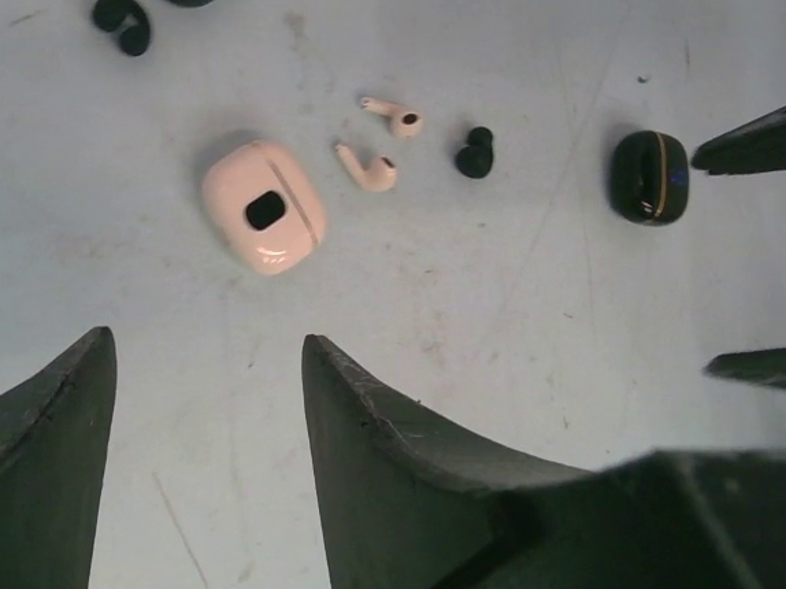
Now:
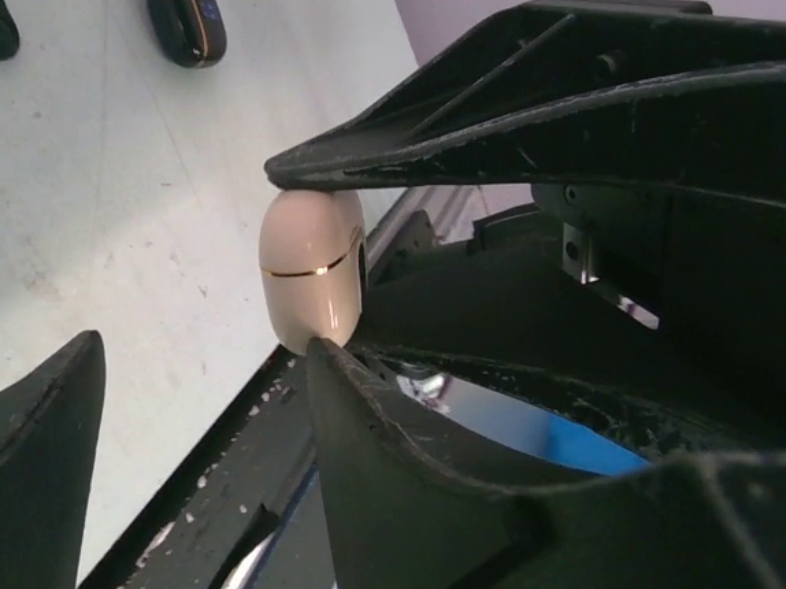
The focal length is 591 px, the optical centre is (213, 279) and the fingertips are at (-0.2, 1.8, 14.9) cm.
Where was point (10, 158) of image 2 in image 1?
[450, 250]
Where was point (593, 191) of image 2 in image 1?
out of view
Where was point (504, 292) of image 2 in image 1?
out of view
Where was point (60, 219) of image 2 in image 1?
[468, 309]
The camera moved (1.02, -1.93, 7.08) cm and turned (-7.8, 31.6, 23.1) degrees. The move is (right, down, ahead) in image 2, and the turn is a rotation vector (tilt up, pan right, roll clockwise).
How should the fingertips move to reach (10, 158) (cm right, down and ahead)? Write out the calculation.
Match in image 1: (450, 250)
Lens distortion: small
Without the rotation = (450, 250) rotated by (7.8, -31.6, -23.1) degrees = (75, 148)
Shift in x = 75 - 10 = 65 px
Pixels from centre = 75 - 213 = -138 px
Depth = (focal length × move right - pixels from centre × move ahead) / shift = (591 × 1.02 - (-138) × 7.08) / 65 = (602.82 - (-977.04)) / 65 = 1579.86 / 65 = 24.3 cm
Right of the camera = (x - centre x) × depth / focal length = (10 - 213) × 24.3 / 591 = -8.3 cm
Down from the camera = (y - centre y) × depth / focal length = (158 - 279) × 24.3 / 591 = -5.0 cm
From the fingertips = (right, down, depth) - fingertips = (-8.3, -5.0, 24.3) - (-0.2, 1.8, 14.9) = (-8.1, -6.8, 9.4) cm
If I closed now, would that point be between the fingertips? no
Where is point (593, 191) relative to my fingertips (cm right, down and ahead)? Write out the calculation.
Match in image 1: out of view, so can't triangulate
Depth ≈ 15.3 cm
Right of the camera ≈ 10.0 cm
Down from the camera ≈ -2.3 cm
From the fingertips = (right, down, depth) - fingertips = (10.0, -2.3, 15.3) - (-0.2, 1.8, 14.9) = (10.2, -4.1, 0.4) cm
If I closed now, would that point be between the fingertips? no
